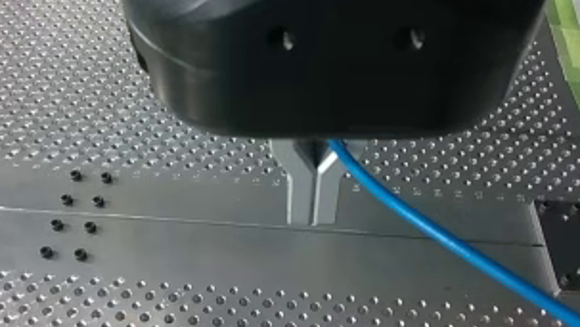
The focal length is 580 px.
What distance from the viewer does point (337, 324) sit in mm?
477

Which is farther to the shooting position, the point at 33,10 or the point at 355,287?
the point at 33,10

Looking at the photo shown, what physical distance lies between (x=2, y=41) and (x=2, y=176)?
0.749 feet

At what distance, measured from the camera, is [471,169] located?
601mm

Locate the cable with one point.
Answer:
[475,257]

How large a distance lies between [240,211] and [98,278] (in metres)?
0.141

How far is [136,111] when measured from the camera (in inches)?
25.00

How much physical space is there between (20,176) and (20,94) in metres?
0.126

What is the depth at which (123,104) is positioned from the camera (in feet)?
2.111

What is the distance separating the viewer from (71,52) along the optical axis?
0.700 meters

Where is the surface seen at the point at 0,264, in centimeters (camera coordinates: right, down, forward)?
(-25.1, 8.8, 49.7)

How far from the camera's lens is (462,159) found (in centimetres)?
61.0

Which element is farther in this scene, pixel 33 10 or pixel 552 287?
pixel 33 10

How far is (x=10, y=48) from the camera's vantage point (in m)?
0.699

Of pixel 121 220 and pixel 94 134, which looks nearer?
pixel 121 220

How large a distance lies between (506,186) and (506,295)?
0.127 metres

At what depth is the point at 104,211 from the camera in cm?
54.3

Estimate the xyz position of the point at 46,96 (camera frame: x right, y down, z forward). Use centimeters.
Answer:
(-27.2, -7.5, 64.6)
